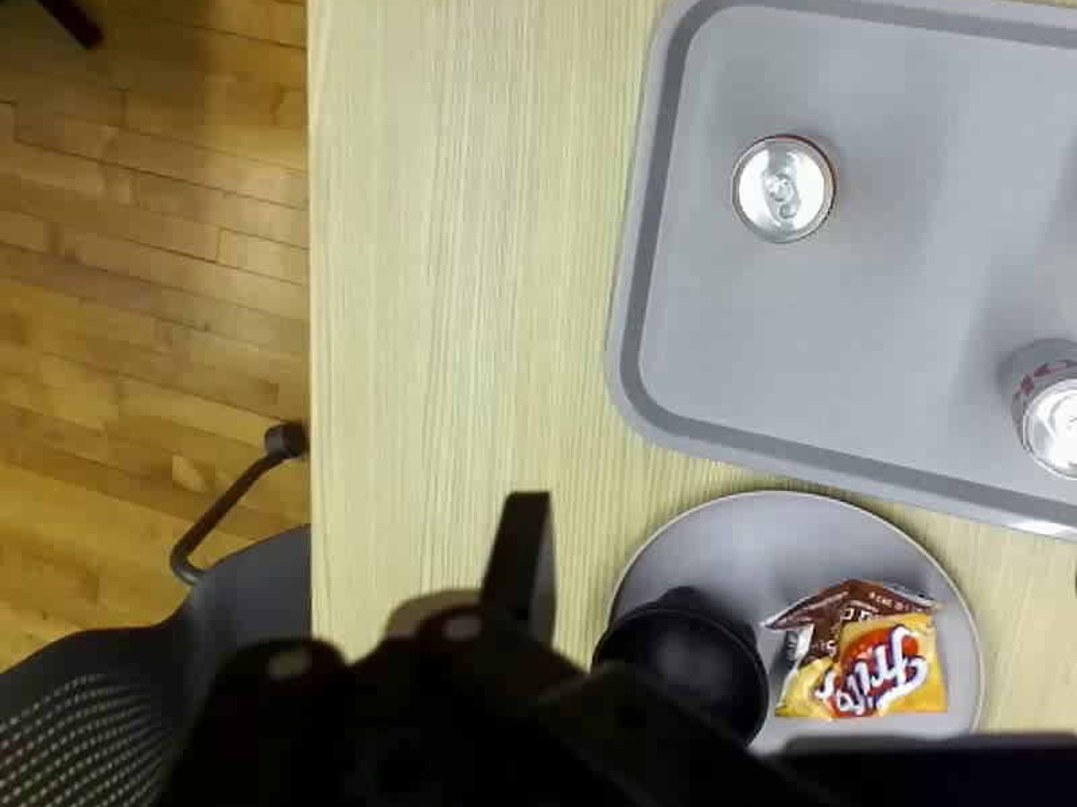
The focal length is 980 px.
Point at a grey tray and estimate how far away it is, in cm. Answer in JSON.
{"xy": [921, 292], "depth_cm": 61.2}
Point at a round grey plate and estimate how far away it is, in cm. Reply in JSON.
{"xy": [759, 533], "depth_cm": 68.2}
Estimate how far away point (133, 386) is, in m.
1.663
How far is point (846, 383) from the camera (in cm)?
63.9
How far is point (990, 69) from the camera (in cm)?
56.8
